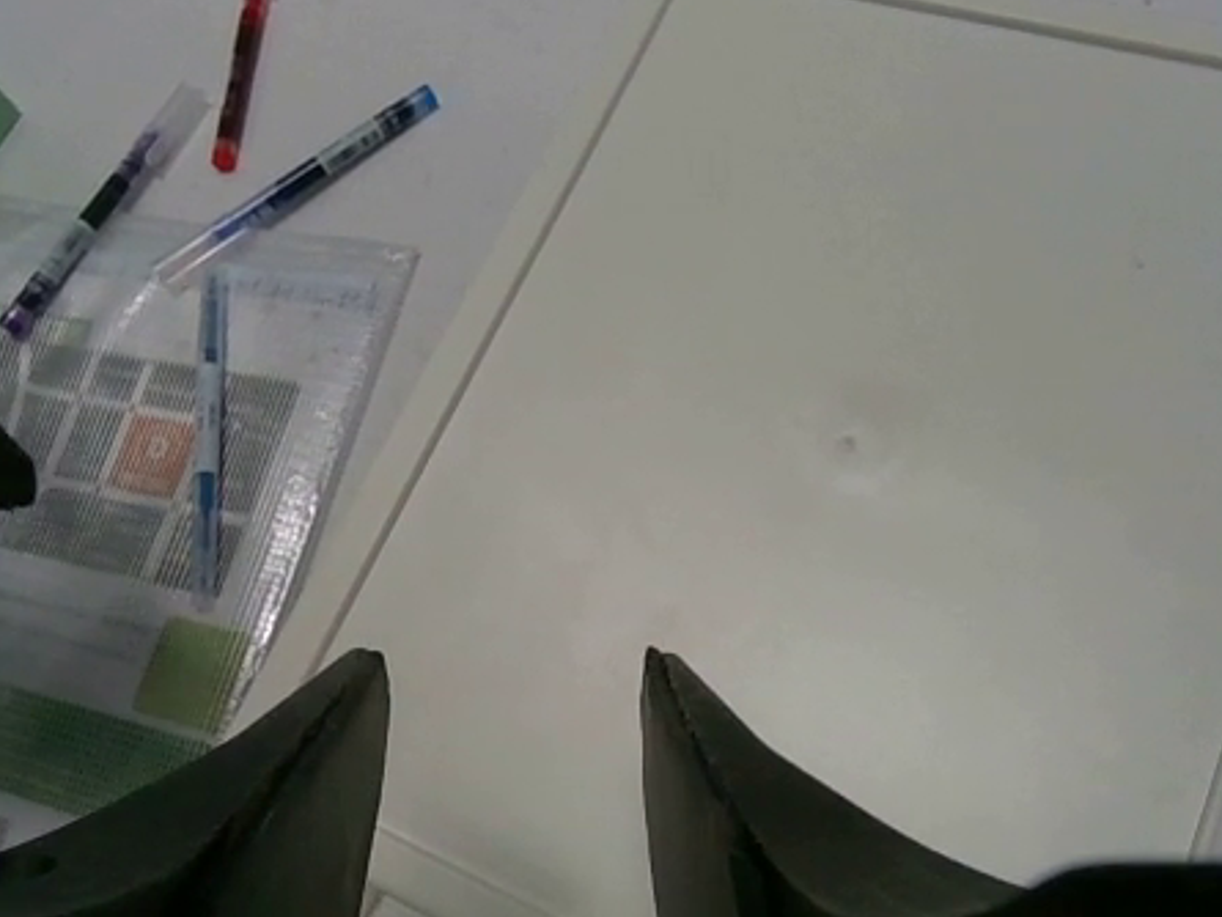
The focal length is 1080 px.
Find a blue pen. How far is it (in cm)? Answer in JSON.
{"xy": [402, 116], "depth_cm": 46.1}
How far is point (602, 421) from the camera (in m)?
0.222
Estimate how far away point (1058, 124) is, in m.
0.223
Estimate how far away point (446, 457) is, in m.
0.227
